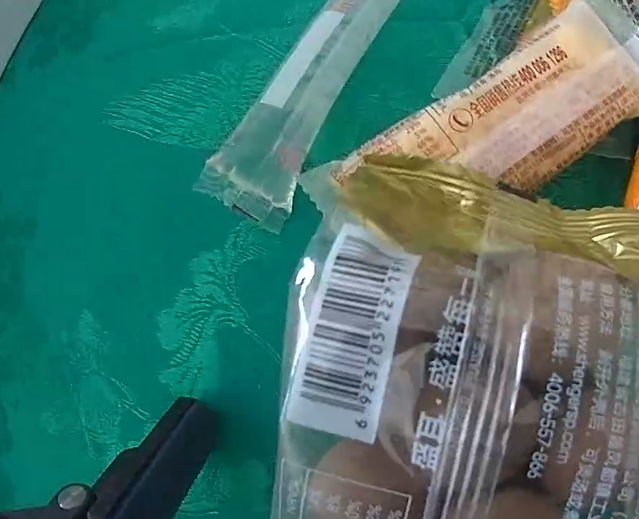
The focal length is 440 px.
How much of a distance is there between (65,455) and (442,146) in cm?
16.2

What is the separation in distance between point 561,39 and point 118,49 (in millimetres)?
178

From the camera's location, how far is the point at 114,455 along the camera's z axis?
4.99 inches

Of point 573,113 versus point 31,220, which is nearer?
point 573,113

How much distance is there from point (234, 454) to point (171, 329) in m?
0.043

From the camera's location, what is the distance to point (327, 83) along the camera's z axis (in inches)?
5.54

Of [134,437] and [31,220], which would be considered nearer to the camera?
[134,437]

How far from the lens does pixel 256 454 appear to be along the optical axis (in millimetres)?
118

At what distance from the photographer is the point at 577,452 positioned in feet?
0.175

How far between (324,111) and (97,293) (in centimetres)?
10.0

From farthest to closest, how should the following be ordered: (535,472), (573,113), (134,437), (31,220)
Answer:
1. (31,220)
2. (134,437)
3. (573,113)
4. (535,472)

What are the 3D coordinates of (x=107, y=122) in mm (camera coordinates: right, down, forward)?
(-88, -55, 159)

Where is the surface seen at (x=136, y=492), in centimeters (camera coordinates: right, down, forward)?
(-3.7, 4.4, 7.2)

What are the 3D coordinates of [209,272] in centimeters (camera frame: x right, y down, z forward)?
(-3.5, 0.4, 13.4)

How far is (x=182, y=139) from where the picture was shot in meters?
0.148

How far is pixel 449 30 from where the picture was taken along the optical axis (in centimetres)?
14.0

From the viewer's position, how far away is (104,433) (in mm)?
129

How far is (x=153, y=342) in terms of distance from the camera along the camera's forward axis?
13.2 centimetres

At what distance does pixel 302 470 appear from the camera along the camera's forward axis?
6.6cm

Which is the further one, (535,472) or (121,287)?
(121,287)

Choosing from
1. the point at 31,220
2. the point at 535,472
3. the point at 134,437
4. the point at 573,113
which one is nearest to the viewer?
the point at 535,472

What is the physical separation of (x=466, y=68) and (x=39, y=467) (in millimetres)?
214

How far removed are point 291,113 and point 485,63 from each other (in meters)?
0.067
